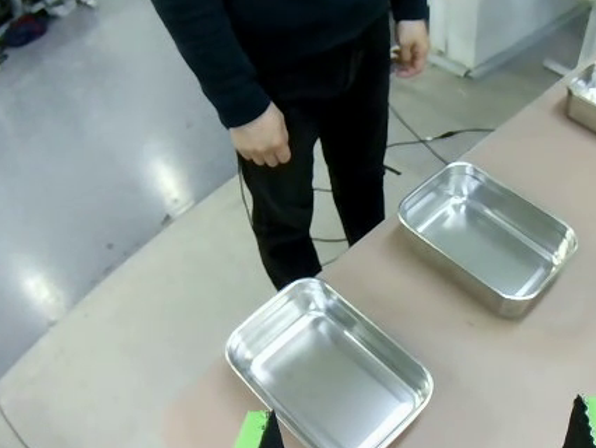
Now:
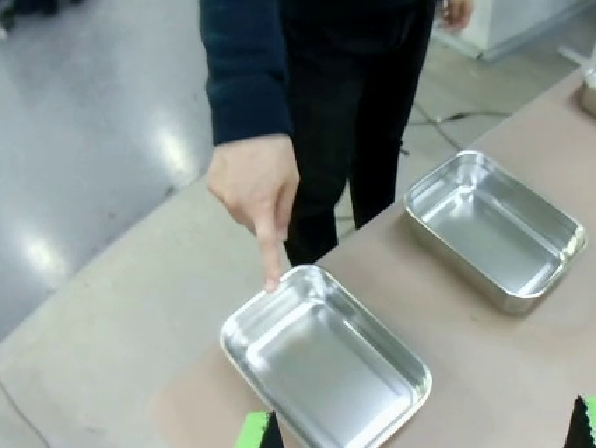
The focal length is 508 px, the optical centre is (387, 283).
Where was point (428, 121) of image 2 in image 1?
[419, 140]
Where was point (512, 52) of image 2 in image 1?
[499, 68]
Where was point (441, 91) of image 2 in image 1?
[430, 111]
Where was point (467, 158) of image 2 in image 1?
[458, 169]
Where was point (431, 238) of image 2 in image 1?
[426, 248]
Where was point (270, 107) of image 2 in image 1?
moved
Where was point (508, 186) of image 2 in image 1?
[499, 195]
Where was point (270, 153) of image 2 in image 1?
moved
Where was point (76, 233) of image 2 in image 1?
[75, 263]
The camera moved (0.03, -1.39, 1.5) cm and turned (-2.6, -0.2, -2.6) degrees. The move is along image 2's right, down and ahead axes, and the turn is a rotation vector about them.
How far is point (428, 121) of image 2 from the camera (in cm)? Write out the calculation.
Match in image 1: (419, 140)
Lens distortion: too large to triangulate
Depth by eye: about 194.9 cm
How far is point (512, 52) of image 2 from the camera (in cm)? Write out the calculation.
Match in image 1: (499, 68)
Lens distortion: too large to triangulate
Depth by eye: about 218.4 cm
